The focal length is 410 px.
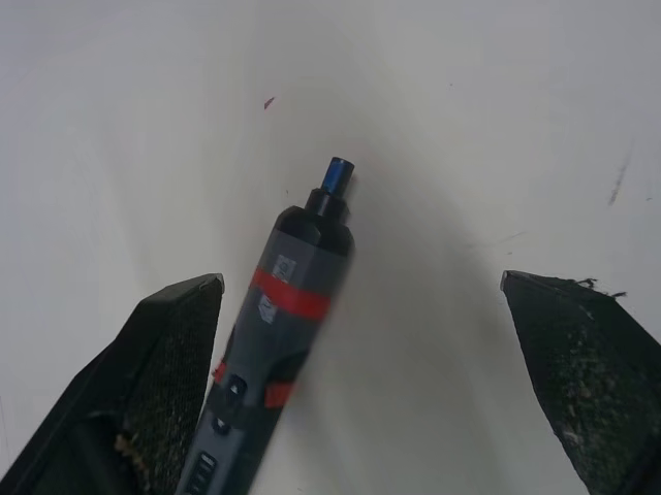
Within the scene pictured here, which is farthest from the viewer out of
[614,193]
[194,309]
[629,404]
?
[614,193]

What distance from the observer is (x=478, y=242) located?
0.525ft

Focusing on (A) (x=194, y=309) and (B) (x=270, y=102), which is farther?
(B) (x=270, y=102)

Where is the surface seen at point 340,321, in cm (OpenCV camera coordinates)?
(0.4, 3.1, 18.0)

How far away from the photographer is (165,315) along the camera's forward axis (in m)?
0.072

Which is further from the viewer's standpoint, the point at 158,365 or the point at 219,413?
the point at 219,413

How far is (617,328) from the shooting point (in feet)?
0.220

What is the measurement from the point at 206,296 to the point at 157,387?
28mm

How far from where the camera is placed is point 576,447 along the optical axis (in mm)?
73

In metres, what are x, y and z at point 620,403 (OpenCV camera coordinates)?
(0.045, 0.024, 0.062)

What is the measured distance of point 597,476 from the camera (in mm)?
67

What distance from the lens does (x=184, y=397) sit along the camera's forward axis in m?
0.076

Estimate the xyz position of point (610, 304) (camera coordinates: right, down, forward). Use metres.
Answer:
(0.050, 0.010, 0.072)

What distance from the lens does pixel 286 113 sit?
0.196m

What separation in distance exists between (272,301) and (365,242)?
1.87 inches

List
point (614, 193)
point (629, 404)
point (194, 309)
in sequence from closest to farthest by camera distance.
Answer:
1. point (629, 404)
2. point (194, 309)
3. point (614, 193)

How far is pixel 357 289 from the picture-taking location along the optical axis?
178 millimetres

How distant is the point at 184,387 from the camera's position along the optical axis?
0.076m

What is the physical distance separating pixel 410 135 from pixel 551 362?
0.119 metres

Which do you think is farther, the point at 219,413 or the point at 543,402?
the point at 219,413

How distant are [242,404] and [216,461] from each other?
27 mm

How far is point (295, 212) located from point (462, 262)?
0.069 metres

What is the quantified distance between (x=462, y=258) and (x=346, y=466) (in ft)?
0.335
